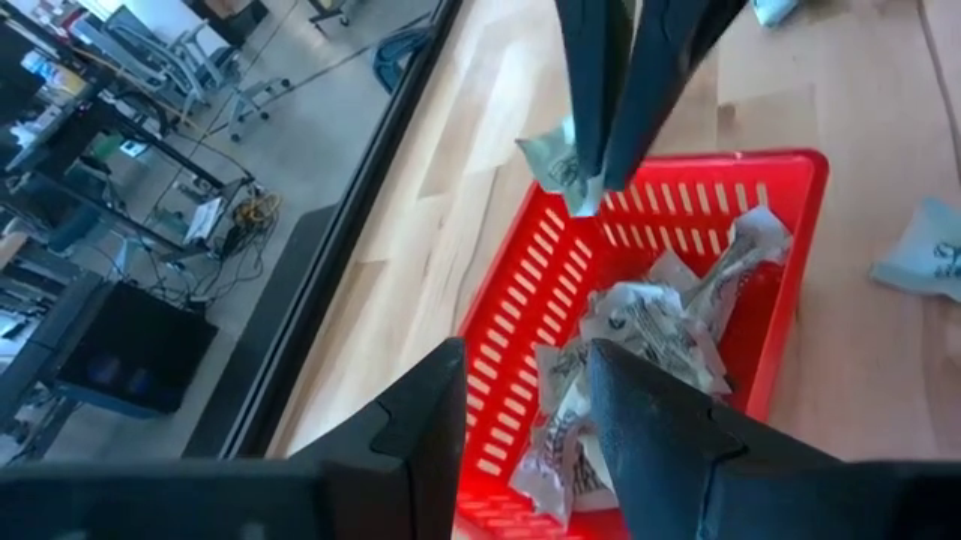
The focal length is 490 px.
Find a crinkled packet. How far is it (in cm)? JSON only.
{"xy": [762, 234], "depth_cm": 17.5}
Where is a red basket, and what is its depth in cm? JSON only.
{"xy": [565, 255], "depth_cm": 23.2}
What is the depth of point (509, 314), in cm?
21.3
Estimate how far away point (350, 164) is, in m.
2.50
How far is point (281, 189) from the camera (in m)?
2.86
